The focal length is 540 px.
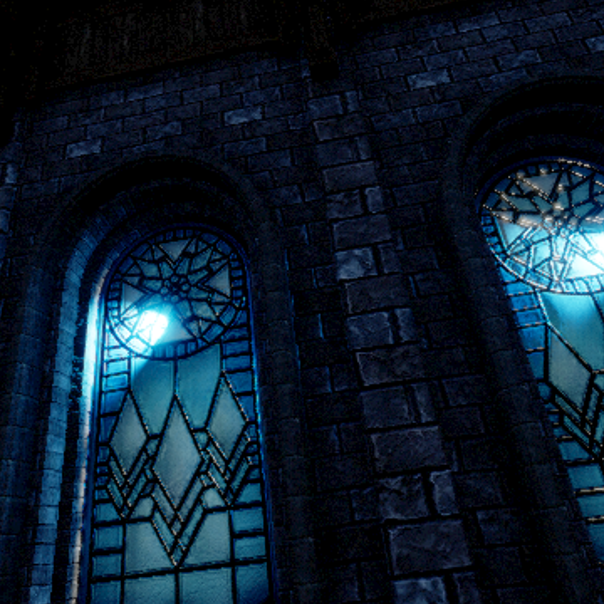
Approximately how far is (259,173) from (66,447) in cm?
243

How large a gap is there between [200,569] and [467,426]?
1.86m

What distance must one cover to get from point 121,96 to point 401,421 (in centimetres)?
372

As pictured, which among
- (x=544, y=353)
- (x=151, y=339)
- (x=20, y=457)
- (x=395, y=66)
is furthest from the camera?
(x=395, y=66)

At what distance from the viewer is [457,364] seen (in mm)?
3377

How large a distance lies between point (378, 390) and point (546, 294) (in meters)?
1.51

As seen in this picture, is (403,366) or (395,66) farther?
(395,66)

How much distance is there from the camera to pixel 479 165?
397cm

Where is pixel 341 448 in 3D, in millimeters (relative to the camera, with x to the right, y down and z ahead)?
(224, 846, 3273)

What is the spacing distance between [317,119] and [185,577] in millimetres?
3354

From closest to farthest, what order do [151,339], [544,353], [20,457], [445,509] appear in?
[445,509], [20,457], [544,353], [151,339]

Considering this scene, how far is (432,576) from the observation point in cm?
291

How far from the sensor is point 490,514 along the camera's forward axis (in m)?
3.05

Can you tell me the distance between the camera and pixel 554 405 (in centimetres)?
360

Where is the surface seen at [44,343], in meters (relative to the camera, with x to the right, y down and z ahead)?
(-1.81, 0.27, 3.72)

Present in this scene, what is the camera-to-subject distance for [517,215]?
4.15 m

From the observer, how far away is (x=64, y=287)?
12.8ft

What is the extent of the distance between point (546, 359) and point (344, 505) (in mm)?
1677

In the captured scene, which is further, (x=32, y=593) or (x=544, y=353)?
(x=544, y=353)

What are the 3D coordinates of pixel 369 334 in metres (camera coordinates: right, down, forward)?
(0.42, 0.19, 3.45)

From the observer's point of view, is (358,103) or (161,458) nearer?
(161,458)

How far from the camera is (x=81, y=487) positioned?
3731mm

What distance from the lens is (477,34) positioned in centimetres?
444
